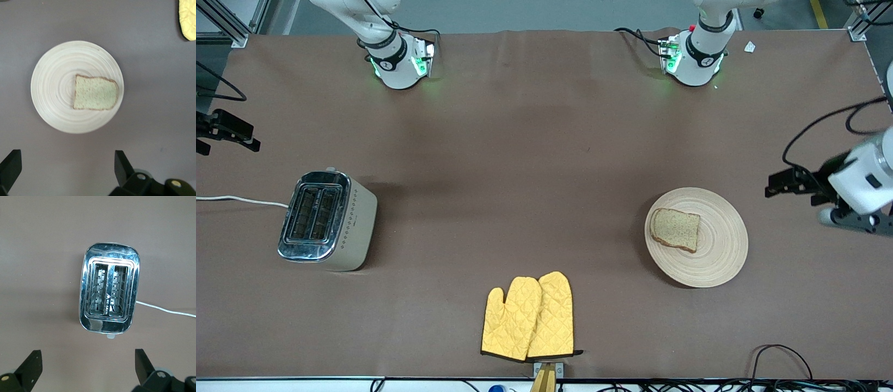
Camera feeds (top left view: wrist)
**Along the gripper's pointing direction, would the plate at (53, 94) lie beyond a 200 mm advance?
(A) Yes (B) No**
(A) Yes

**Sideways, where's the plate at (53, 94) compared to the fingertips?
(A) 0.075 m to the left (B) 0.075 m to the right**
(A) 0.075 m to the left

